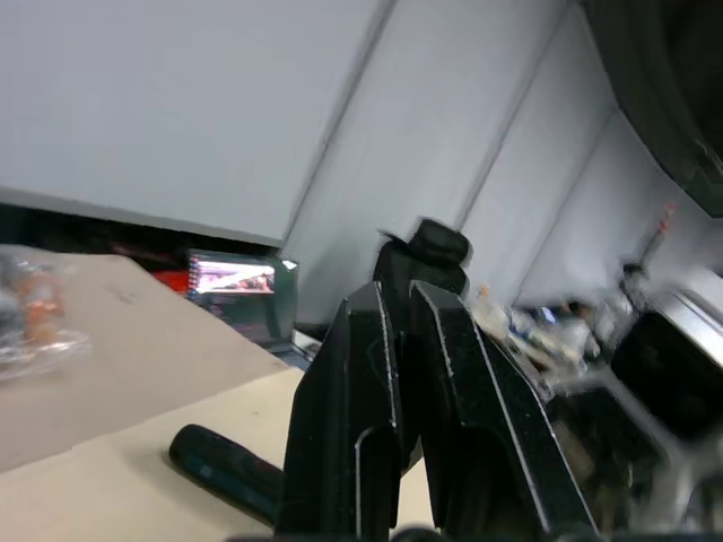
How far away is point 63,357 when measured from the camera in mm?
397

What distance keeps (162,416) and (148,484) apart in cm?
8.9

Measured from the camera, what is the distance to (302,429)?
61 millimetres

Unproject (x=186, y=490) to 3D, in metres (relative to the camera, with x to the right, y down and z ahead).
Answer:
(-0.135, 0.176, 0.346)

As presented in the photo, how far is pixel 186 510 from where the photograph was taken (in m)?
0.33

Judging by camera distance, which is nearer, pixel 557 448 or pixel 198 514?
pixel 557 448

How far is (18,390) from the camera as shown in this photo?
36.6cm

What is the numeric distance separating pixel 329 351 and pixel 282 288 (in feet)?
3.01

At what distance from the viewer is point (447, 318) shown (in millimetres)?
74

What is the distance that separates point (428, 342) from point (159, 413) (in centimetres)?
41.7

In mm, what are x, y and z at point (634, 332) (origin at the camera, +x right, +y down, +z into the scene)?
(105, 25, 169)

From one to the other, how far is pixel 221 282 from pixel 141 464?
0.52 metres

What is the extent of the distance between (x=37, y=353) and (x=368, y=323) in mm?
410

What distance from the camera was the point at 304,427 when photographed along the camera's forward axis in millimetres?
61

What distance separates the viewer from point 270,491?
0.35m

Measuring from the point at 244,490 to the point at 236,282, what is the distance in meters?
0.55

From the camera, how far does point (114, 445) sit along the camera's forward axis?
0.36 meters

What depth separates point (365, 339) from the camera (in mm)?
66

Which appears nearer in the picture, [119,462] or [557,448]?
[557,448]

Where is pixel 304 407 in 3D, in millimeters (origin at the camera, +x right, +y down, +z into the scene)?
(-8, 20, 64)
